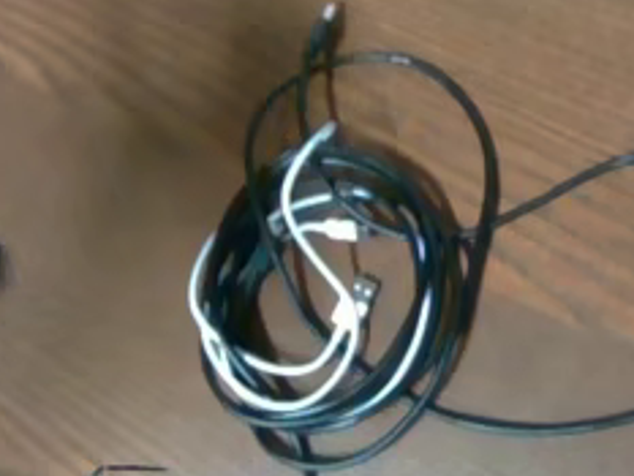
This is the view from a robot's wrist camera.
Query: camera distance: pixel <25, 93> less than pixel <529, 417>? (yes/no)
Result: no
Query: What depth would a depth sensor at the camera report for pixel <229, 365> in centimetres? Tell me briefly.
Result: 45.5 centimetres or so.
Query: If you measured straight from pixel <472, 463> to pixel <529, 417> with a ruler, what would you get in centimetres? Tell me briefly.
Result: About 3.5 centimetres apart.
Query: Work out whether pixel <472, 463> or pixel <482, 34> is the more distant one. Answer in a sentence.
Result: Pixel <482, 34> is further away.
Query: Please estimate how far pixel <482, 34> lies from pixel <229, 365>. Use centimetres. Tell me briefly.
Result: 21.8 centimetres or so.
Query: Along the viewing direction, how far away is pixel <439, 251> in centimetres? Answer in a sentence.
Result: It's about 43.3 centimetres away.
